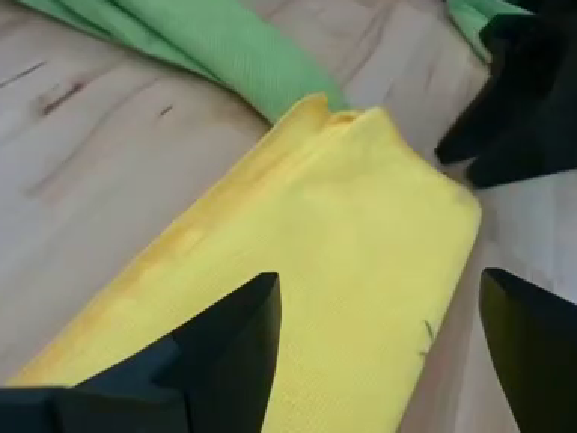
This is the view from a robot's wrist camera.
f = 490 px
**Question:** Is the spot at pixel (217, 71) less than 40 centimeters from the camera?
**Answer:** yes

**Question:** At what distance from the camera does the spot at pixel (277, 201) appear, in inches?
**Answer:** Looks like 8.4 inches.

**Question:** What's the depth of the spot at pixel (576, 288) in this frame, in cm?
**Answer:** It's 25.9 centimeters away.

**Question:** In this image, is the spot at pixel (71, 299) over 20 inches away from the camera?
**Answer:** no

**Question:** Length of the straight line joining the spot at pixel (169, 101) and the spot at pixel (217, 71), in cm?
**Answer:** Straight line: 3.1 centimeters.

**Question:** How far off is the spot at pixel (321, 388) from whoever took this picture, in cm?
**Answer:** It's roughly 17.5 centimeters from the lens.

